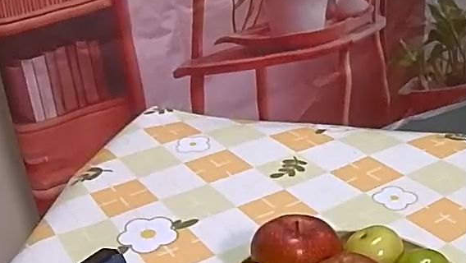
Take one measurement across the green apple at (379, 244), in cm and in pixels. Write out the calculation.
True size ≈ 4.0 cm
Edges: (354, 231), (400, 256)
Size in the image = √((400 - 354)² + (256 - 231)²) = 52 px
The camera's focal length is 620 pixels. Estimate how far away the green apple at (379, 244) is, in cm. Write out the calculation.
Depth = focal length × true size / size in the image = 620 × 4.0 / 52 = 47.7 cm
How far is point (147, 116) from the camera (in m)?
0.780
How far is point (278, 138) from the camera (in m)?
0.718
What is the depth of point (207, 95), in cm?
106.5
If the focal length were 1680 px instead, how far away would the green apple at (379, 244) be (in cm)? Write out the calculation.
Depth = focal length × true size / size in the image = 1680 × 4.0 / 52 = 129.2 cm
